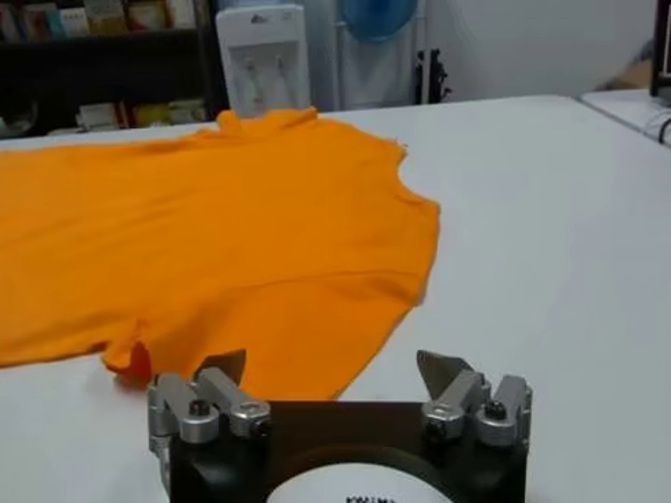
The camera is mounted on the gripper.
From the camera's point of view, which is nearer: the spot at pixel (483, 271) or the shirt at (170, 233)?
The spot at pixel (483, 271) is closer to the camera.

From the camera's point of view, which is nearer: the spot at pixel (514, 259) or the spot at pixel (137, 220)?
The spot at pixel (514, 259) is closer to the camera.

From the camera's point of view, which is nearer: the spot at pixel (548, 334) or the spot at pixel (487, 93)?
The spot at pixel (548, 334) is closer to the camera.

From the camera's point of view, which is nearer: the spot at pixel (383, 271) or the spot at pixel (298, 331)?
The spot at pixel (298, 331) is closer to the camera.

Straight-line distance, the spot at pixel (383, 271) to the spot at pixel (137, 220)?
I'd say 0.247 m.

